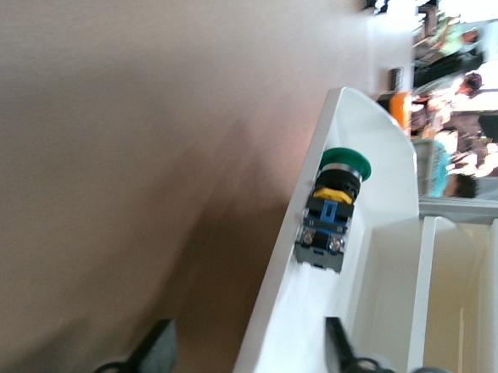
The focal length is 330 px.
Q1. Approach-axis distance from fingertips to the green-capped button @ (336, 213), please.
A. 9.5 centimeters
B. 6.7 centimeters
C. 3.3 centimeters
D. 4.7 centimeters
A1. C.

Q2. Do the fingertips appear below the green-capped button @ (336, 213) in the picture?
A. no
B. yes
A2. B.

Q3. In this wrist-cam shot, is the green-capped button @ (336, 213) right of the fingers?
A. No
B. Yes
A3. B.

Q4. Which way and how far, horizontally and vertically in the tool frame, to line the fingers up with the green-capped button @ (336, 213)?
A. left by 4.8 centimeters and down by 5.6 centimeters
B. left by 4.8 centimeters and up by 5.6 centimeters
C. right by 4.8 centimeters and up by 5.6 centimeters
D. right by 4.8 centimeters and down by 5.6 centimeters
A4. C.

